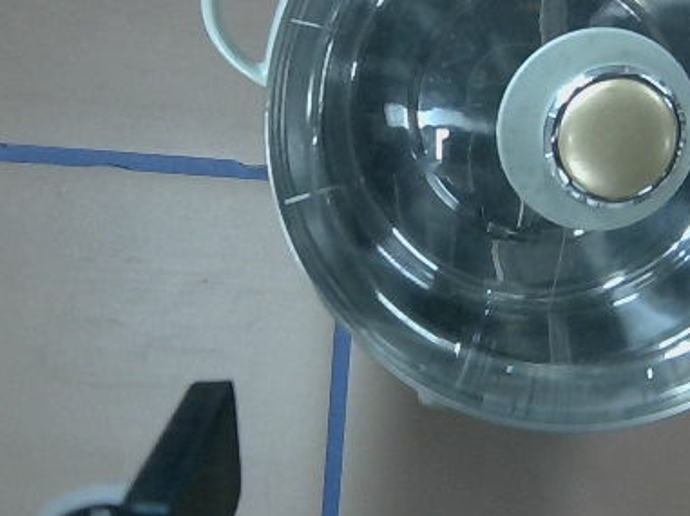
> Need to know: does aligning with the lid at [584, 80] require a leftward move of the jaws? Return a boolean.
False
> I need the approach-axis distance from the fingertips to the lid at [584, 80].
Approx. 11.9 centimetres.
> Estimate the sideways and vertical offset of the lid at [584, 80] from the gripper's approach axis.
3.5 centimetres to the right / 5.3 centimetres up.
